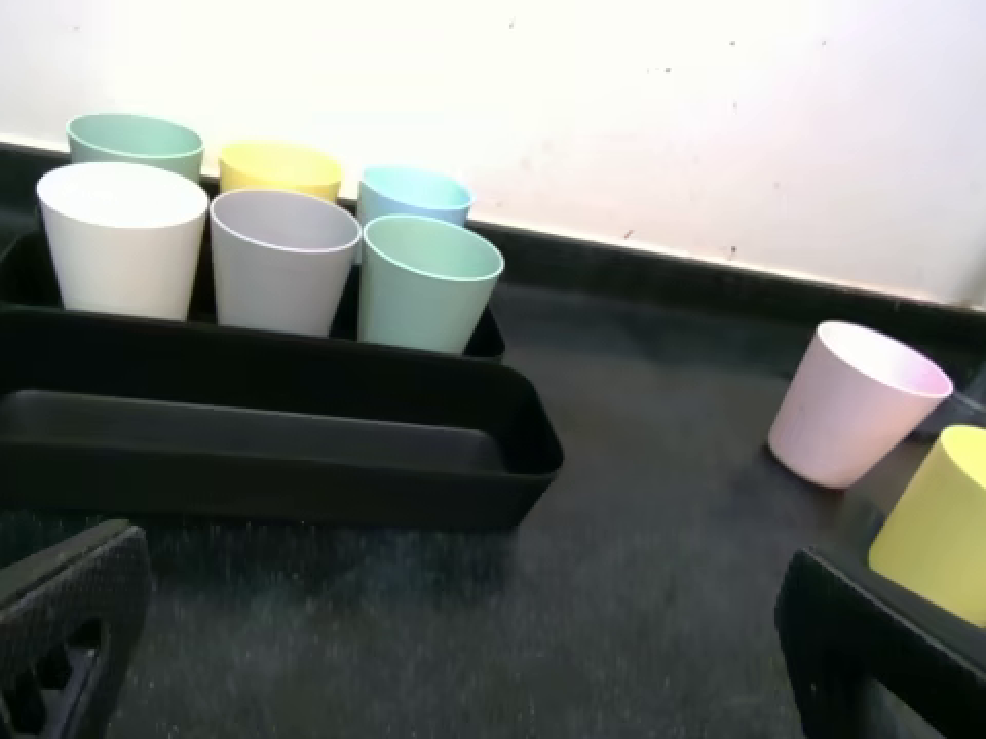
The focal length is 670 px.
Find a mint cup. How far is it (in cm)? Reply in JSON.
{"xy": [409, 288], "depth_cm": 33.0}
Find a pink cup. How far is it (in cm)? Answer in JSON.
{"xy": [865, 391], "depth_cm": 36.6}
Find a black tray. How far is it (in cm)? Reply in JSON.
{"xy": [89, 411], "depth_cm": 31.5}
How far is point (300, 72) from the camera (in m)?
0.431
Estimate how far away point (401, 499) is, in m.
0.277
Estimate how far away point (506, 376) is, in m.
0.343
